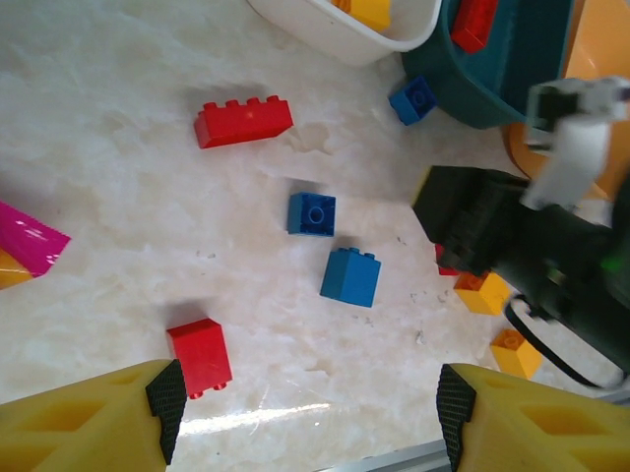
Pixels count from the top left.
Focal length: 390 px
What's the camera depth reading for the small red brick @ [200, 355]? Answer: About 245 mm.
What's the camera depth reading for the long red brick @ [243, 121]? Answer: About 265 mm.
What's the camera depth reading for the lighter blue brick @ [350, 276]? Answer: About 302 mm.
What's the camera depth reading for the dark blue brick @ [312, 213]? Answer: About 305 mm.
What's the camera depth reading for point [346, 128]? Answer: About 343 mm.
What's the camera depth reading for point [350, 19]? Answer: About 268 mm.
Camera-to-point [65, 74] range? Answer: 243 mm from the camera.
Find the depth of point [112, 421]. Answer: It's 63 mm away.
